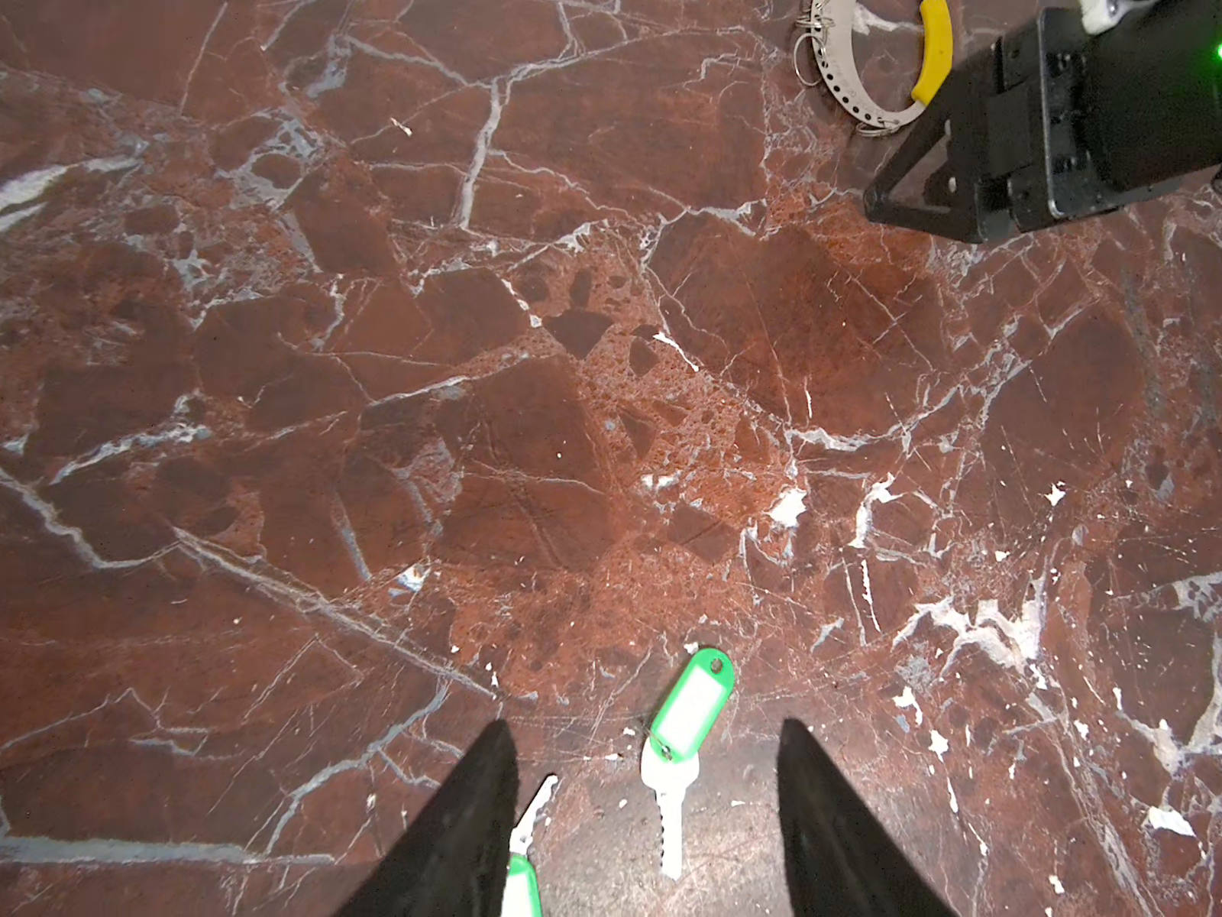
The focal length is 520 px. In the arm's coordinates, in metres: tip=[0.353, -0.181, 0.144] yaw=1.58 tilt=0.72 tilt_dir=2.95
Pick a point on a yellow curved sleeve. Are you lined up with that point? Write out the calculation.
Yellow curved sleeve: pixel (936, 48)
Spot straight below the gripper: (586, 661)
Gap right in the image ≈ 0.211 m
Gap up in the image ≈ 0.335 m
Image right, in the arm's axes = (cos(yaw), sin(yaw)) = (cos(1.58), sin(1.58)) = (-0.009, 1.000)
Image up, in the arm's axes = (-sin(yaw), cos(yaw)) = (-1.000, -0.009)
Move = gap right * image right + gap up * image up = 0.211 * (-0.009, 1.000) + 0.335 * (-1.000, -0.009) = (-0.337, 0.208) m
New position = tip + move = (0.353, -0.181) + (-0.337, 0.208) = (0.016, 0.027) m
Length of the move = sqrt((-0.337)^2 + 0.208^2) = 0.396 m
Lined up (within 0.02 m)? 0.396 >= 0.02, so no
